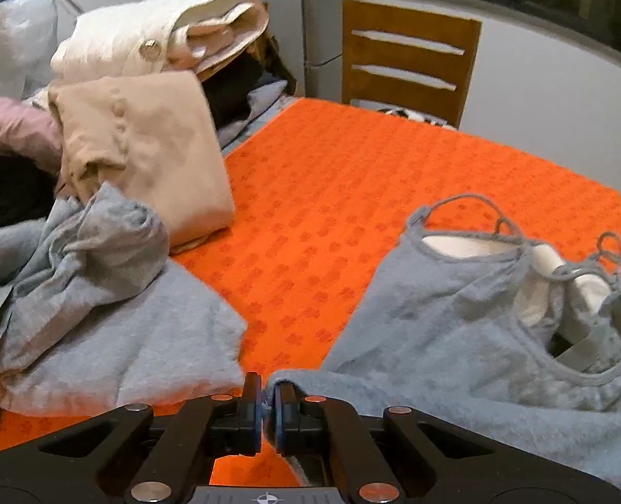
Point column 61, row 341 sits 0.19 meters from the camera.
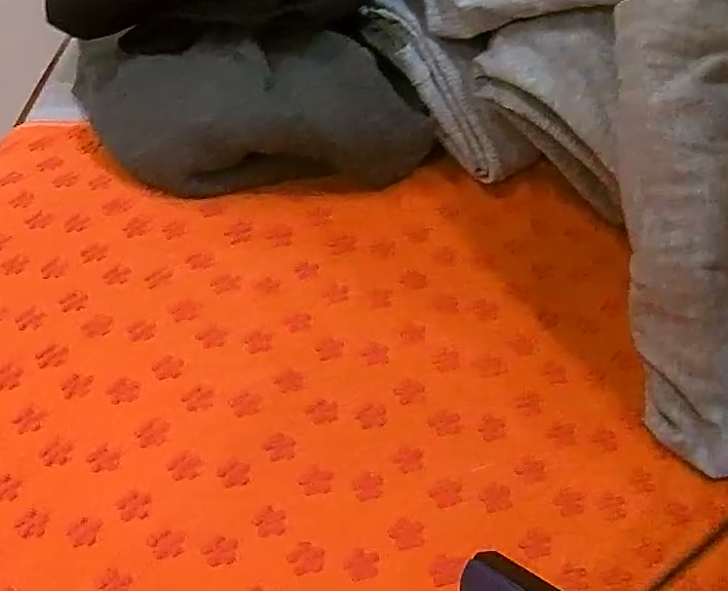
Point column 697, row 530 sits 0.26 meters from the camera.
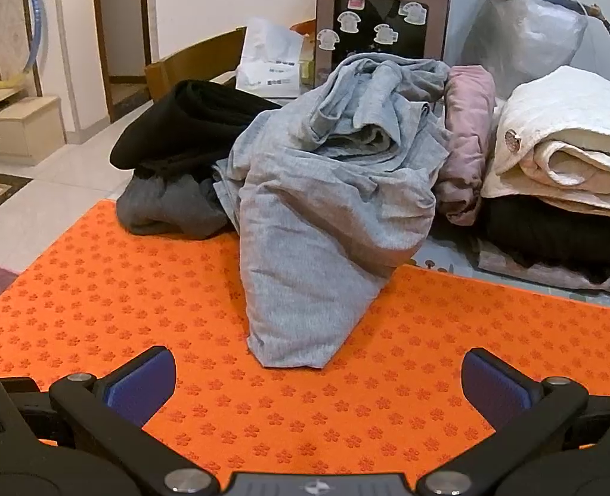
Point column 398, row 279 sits 0.45 meters from the camera.
